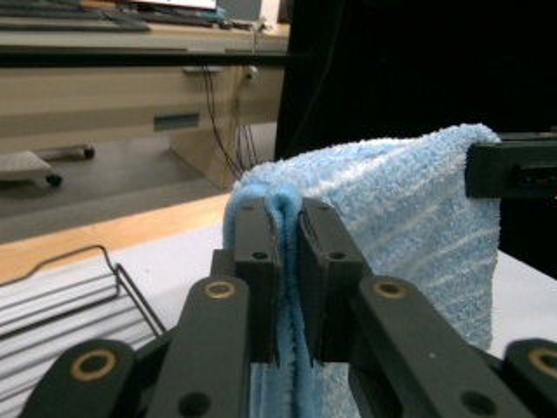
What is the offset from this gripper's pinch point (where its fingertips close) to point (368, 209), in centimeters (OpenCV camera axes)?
(3.0, -0.6, 1.8)

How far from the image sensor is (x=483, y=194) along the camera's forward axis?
6.90 inches

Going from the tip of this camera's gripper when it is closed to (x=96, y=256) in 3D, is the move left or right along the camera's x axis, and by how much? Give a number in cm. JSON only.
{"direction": "left", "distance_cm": 21.1}

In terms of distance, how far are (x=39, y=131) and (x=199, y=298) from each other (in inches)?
57.10

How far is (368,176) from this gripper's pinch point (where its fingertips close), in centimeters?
3.9

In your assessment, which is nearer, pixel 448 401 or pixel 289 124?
pixel 448 401

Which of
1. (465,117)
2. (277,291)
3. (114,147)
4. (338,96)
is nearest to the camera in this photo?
(277,291)

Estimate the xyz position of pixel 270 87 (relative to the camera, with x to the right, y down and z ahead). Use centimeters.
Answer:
(-4.0, -56.7, 176.6)

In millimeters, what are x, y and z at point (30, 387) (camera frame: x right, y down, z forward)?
(-196, 141, 278)

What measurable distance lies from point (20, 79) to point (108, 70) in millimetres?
288

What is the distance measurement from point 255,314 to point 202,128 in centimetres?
167.6

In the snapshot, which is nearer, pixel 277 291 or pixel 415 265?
pixel 277 291

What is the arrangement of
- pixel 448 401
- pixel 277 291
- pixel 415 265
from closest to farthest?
pixel 448 401, pixel 277 291, pixel 415 265

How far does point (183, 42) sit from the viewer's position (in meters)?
1.413

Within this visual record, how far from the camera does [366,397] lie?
0.233 feet

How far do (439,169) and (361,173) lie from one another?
0.051 meters

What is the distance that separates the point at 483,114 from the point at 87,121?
135.6 cm

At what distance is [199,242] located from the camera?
480 mm

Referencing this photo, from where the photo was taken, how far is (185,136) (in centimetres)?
202.2

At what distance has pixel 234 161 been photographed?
72.63 inches

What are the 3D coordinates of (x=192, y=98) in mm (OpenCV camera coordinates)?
(-368, -471, 1575)

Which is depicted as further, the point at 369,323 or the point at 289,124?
the point at 289,124

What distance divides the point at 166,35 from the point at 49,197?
0.854m

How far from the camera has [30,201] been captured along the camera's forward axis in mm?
1501

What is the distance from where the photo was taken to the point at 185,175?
1.955 m

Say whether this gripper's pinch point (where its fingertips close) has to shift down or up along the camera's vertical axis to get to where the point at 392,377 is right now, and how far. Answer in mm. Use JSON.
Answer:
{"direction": "down", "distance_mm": 19}

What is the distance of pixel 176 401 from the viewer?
0.047 m
